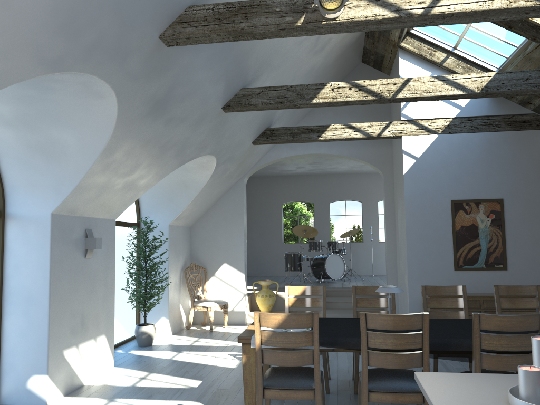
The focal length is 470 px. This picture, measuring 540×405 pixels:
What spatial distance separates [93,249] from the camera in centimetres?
511

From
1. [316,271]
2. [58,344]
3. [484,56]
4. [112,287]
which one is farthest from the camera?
[316,271]

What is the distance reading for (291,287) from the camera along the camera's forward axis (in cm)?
529

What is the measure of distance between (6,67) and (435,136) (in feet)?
19.5

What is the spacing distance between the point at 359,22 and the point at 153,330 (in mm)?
5279

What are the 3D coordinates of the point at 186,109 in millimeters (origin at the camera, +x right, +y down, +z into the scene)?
(-881, -981, 4929)

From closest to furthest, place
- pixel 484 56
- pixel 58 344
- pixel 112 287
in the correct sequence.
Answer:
pixel 58 344
pixel 112 287
pixel 484 56

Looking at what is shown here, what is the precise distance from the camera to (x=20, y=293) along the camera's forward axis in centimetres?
452

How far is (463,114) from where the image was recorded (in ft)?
23.2

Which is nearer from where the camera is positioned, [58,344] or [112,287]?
[58,344]

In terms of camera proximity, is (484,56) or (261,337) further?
(484,56)

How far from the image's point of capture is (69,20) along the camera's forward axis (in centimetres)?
286

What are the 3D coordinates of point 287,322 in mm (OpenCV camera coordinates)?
(120, 841, 3277)

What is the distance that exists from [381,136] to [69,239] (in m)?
4.71

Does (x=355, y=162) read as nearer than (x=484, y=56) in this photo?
No

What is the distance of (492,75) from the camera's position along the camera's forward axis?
203 inches

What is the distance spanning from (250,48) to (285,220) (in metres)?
9.26

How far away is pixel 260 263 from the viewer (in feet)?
45.3

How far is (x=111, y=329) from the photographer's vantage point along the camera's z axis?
5.65 meters

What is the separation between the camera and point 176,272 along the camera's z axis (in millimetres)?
7973

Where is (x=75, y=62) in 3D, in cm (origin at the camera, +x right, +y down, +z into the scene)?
(-132, -95, 318)

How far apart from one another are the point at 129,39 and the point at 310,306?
3.32m

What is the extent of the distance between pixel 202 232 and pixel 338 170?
5.45 meters
